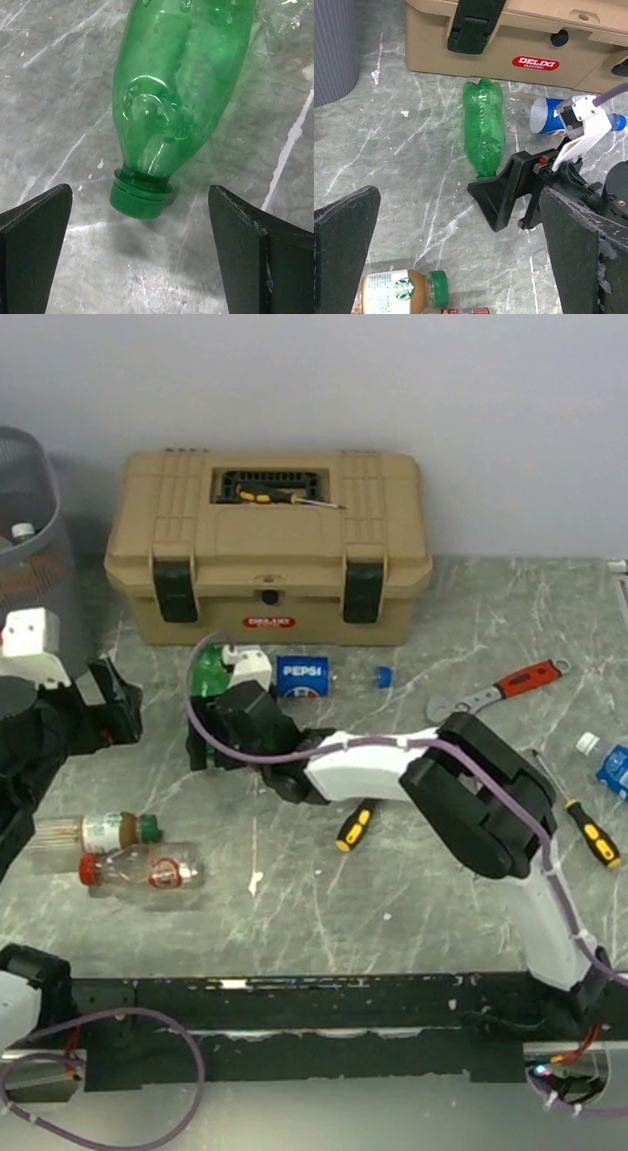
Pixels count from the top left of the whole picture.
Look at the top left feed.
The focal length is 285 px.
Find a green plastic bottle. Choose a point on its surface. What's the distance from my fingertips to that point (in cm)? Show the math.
Where the fingertips would meet: at (139, 191), depth ≈ 14.9 cm
Green plastic bottle: at (176, 84), depth ≈ 12.2 cm
Ahead = object depth − fingertip depth = 12.2 − 14.9 = -2.7 cm
Right of the fingertips ≈ 1.7 cm
Down from the fingertips ≈ -4.9 cm
Distance = √(ahead² + right² + down²) = √((-2.7)² + 1.7² + (-4.9)²) = 5.8 cm
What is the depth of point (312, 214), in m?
0.144
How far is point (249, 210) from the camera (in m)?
0.104
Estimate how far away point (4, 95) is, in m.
0.217
